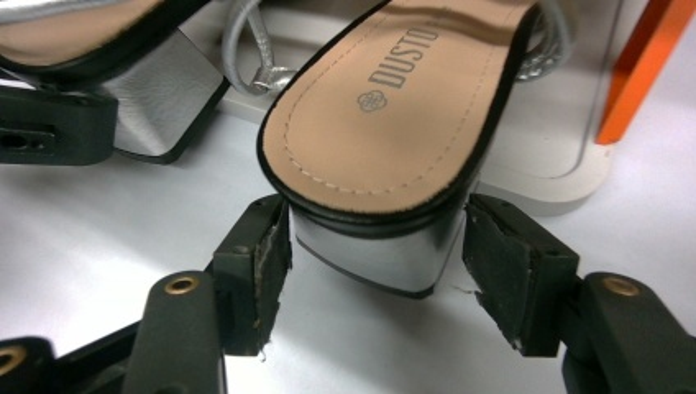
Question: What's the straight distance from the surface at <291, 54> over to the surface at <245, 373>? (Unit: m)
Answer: 0.139 metres

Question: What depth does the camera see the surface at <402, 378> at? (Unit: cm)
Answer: 11.4 centimetres

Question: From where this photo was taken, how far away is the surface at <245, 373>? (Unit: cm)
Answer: 12.1 centimetres

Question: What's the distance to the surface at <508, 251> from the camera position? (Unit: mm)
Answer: 75 millimetres

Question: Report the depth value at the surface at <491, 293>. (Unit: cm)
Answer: 8.3 centimetres

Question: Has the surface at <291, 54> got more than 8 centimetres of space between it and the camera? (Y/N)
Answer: Y

